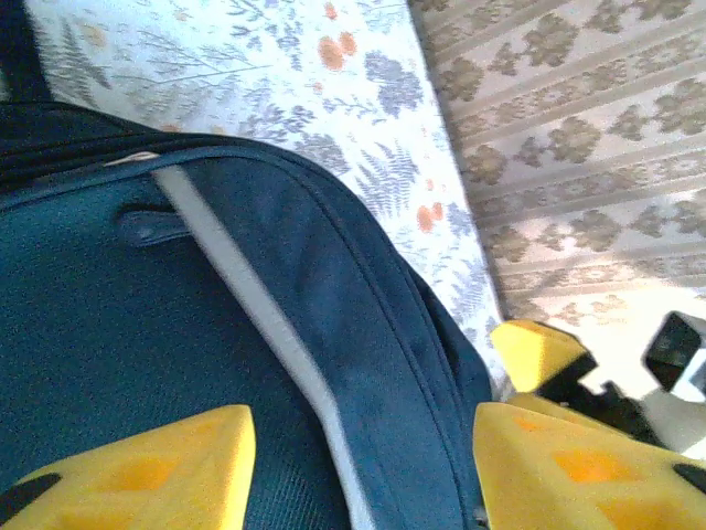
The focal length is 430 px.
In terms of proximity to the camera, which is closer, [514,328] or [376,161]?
[514,328]

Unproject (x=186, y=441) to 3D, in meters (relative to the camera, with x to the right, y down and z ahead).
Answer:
(-0.029, 0.030, 0.074)

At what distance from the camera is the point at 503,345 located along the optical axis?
310mm

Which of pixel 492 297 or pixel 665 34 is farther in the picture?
pixel 492 297

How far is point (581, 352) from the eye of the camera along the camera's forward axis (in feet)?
0.985

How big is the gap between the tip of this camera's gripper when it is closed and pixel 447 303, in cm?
53.1

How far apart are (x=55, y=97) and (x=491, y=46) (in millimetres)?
577

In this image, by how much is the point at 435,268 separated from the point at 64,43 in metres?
0.460

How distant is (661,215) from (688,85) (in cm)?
16.8

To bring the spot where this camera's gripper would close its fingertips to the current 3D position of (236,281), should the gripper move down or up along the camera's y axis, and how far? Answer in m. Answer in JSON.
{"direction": "up", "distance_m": 0.029}

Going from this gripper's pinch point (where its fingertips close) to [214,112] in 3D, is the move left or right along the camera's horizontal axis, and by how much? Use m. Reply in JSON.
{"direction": "left", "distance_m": 0.122}

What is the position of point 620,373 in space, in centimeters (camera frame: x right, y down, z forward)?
(44.3, 18.1, 71.5)

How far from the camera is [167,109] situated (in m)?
0.332

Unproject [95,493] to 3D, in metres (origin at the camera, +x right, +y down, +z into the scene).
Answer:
(-0.037, 0.032, 0.060)

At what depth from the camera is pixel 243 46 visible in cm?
39.4

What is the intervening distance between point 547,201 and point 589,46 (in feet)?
0.717

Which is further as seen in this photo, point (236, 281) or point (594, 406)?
point (594, 406)

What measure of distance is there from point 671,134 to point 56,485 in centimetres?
69.6

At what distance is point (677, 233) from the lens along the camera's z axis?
0.590 metres

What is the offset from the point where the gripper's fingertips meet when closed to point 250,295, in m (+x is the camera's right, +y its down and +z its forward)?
(-0.041, -0.023, 0.066)

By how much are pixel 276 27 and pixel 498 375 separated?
0.591m

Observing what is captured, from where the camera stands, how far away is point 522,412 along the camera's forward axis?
0.276ft

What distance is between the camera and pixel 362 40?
0.531 m

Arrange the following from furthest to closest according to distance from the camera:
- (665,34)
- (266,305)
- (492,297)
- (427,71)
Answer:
(492,297) → (427,71) → (665,34) → (266,305)

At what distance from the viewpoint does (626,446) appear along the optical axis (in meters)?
0.069

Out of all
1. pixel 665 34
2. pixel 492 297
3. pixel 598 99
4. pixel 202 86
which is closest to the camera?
pixel 202 86

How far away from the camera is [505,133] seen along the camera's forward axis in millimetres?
672
